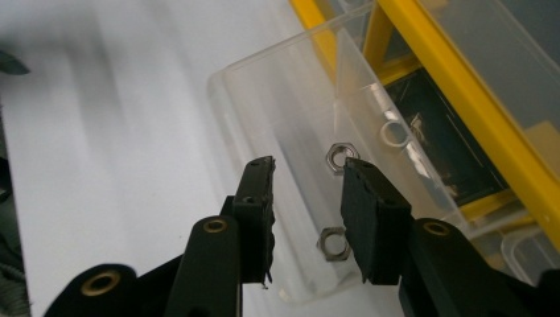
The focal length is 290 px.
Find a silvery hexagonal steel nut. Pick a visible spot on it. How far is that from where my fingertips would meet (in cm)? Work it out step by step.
Where the fingertips would meet: at (302, 175), depth: about 11.2 cm
Silvery hexagonal steel nut: at (333, 256), depth: about 17.9 cm
Forward = object depth - fingertip depth = 17.9 - 11.2 = 6.7 cm
Right of the fingertips: about 2.5 cm
Down from the fingertips: about 5.5 cm
Distance = sqrt(forward^2 + right^2 + down^2) = sqrt(6.7^2 + 2.5^2 + 5.5^2) = 9.0 cm
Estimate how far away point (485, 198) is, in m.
0.19
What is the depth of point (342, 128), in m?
0.24
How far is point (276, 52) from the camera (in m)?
0.15
